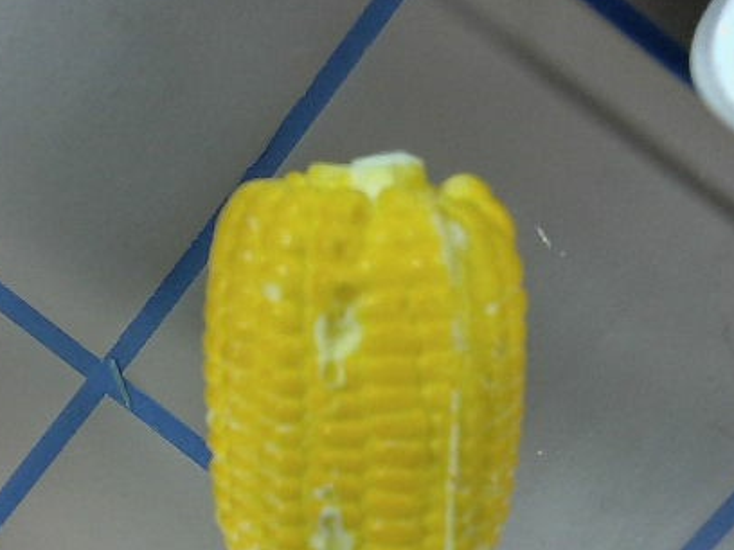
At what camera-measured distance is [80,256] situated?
1.228 ft

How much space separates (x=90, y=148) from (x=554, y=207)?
21.0 centimetres

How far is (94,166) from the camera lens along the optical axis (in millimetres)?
372

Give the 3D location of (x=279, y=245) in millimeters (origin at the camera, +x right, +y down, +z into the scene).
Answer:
(-11, -4, 108)

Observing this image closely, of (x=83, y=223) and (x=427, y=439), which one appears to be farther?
(x=83, y=223)

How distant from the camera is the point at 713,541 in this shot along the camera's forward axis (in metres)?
0.40

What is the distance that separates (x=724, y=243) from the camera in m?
0.39

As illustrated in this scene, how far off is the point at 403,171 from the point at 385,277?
19mm

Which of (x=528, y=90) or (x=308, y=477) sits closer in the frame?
(x=308, y=477)

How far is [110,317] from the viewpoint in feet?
1.24

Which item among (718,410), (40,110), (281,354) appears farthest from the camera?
(718,410)

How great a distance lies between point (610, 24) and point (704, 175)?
0.08m

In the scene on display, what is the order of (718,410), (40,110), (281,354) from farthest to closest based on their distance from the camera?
(718,410) → (40,110) → (281,354)

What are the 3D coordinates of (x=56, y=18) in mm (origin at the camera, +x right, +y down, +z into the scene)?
(-137, -114, 366)

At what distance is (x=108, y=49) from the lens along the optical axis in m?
0.37

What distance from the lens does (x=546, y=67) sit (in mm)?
380

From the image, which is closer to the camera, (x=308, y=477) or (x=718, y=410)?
(x=308, y=477)

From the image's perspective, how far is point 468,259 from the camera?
0.368 feet

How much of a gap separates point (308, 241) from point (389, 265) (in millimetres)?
11

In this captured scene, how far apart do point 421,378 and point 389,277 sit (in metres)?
0.01

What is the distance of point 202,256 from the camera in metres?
0.38

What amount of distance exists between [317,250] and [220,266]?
0.02m

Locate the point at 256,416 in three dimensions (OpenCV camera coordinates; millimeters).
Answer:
(-15, 19, 111)
